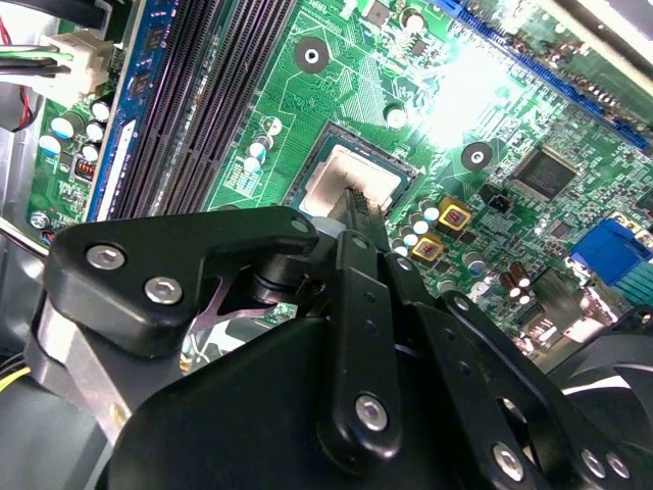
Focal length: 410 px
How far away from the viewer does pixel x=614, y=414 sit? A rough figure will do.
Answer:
Approx. 14 centimeters.
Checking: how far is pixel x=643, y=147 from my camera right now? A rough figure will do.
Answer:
Approx. 15 centimeters.
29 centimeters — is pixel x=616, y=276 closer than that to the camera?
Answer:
Yes.
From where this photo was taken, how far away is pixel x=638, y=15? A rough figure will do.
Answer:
Approx. 7 centimeters.
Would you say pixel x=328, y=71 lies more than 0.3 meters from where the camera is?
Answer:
No.
